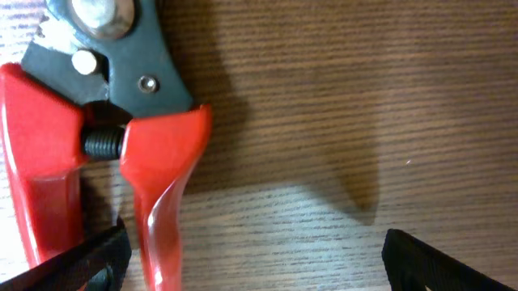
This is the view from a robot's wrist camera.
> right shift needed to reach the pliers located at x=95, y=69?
nope
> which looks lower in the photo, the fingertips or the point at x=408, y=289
the point at x=408, y=289
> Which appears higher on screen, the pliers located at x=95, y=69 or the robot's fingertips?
the pliers located at x=95, y=69
